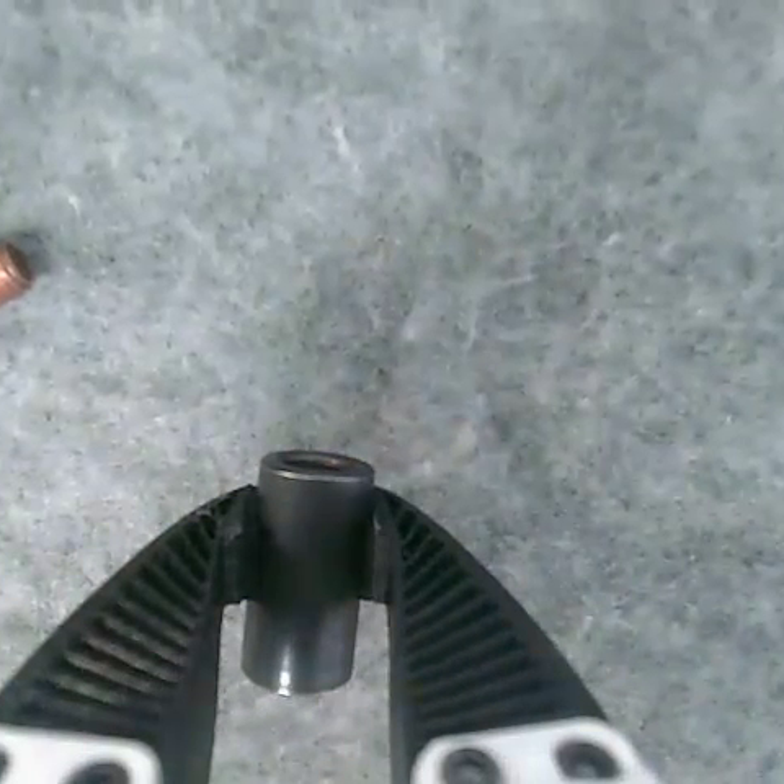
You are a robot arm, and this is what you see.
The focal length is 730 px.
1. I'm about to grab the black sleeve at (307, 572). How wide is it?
1.8 centimetres
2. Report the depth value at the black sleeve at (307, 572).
11.6 centimetres
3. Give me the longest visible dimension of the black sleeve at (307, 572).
3.9 centimetres
